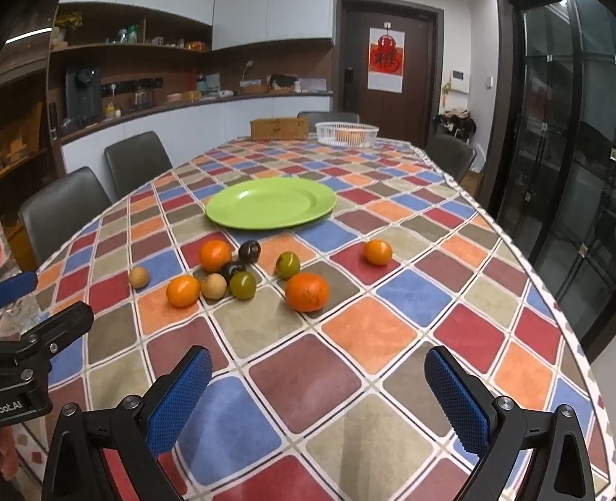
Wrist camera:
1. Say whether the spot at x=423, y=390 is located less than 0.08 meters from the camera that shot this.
no
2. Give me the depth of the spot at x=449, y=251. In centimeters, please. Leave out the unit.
33.4
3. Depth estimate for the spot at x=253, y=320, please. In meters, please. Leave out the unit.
0.232
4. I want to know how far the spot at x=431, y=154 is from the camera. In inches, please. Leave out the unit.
33.8
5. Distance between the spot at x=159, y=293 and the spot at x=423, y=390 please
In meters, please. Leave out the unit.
0.286
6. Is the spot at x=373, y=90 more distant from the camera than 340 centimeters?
no
